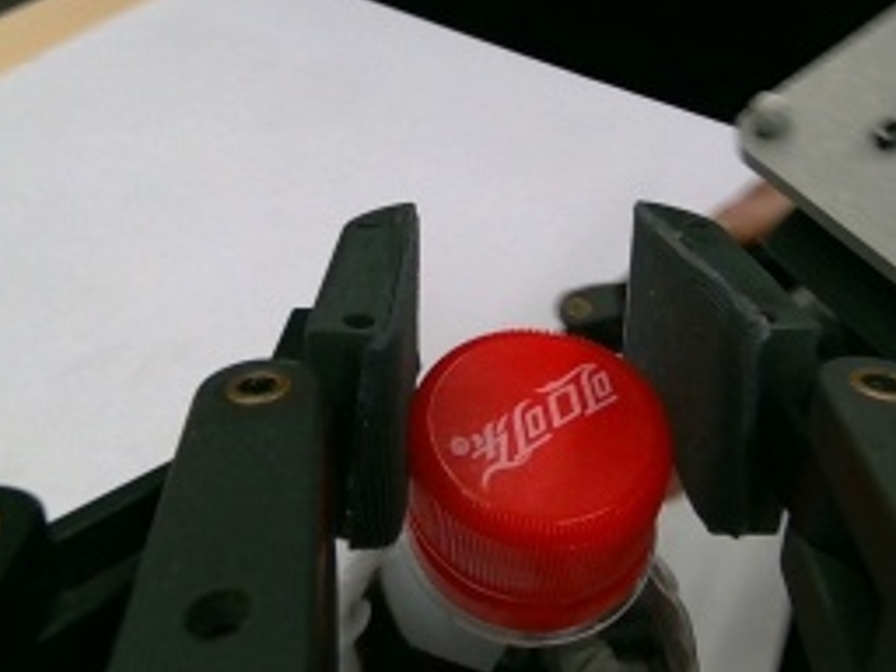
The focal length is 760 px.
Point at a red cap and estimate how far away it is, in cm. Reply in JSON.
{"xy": [537, 474], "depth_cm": 8.6}
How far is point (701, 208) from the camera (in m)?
0.435
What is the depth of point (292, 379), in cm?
7.6
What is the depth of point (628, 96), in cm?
50.9
